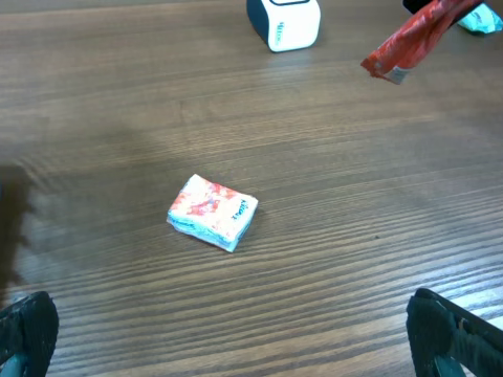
Query: Would you need to slide right to line up with the package near 210,214? Answer yes or no.
Result: no
Query: remaining fingertip advance to the package near 210,214?
Result: 19.9 cm
